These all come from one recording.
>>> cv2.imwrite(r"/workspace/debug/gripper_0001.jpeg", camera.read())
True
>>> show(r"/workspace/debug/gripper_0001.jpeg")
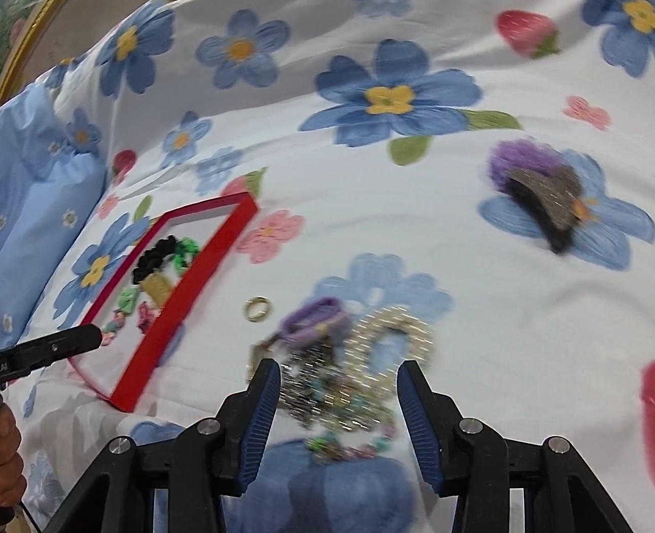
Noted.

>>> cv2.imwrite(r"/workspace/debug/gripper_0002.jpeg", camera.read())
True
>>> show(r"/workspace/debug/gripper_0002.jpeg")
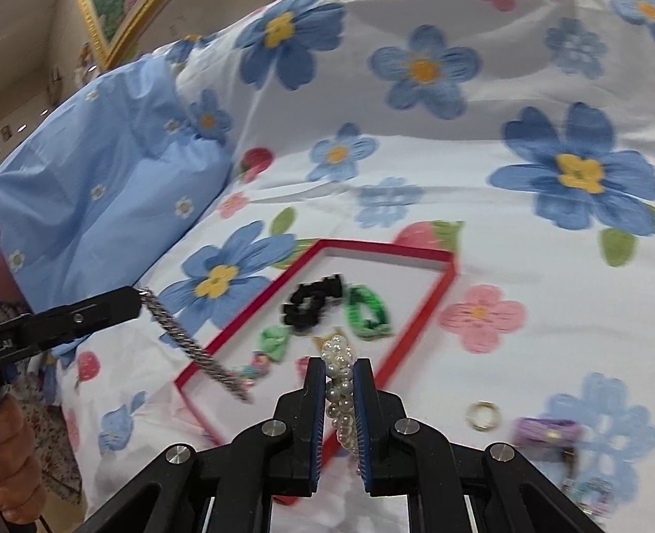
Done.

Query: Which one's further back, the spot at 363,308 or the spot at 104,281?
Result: The spot at 104,281 is the farther one.
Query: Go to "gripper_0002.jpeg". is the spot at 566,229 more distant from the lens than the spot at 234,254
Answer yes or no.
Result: No.
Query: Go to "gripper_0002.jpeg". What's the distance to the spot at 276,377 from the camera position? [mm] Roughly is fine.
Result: About 309 millimetres.
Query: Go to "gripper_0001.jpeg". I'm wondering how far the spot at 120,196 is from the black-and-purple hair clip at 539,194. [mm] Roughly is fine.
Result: I'd say 795 millimetres.
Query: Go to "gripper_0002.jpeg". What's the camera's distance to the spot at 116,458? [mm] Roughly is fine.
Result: The depth is 218 millimetres.
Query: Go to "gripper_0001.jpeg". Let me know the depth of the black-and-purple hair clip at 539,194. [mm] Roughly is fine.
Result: Maybe 207 millimetres.
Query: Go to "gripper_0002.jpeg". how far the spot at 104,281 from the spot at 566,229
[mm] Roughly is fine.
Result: Just about 816 millimetres.
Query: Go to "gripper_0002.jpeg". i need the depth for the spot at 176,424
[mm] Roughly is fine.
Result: It's roughly 272 millimetres from the lens.
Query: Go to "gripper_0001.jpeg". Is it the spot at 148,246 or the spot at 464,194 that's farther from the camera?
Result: The spot at 148,246 is further.
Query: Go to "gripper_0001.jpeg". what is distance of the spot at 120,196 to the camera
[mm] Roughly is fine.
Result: Depth: 623 millimetres.
